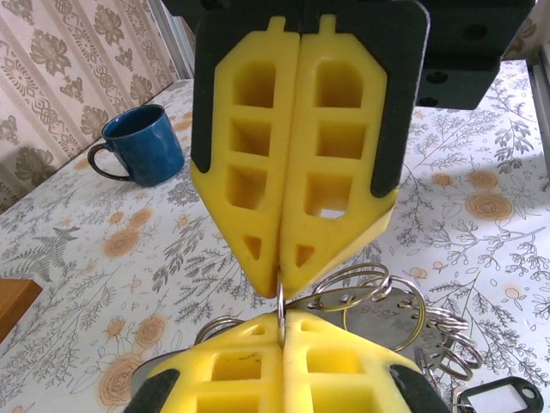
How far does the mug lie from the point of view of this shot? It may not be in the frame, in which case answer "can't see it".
0.425m or so.

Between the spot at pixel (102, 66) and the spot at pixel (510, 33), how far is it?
I'd say 0.735m.

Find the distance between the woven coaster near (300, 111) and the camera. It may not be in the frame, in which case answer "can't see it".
can't see it

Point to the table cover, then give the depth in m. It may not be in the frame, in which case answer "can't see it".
(481, 155), 0.373m

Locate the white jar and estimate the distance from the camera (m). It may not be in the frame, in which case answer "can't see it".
can't see it

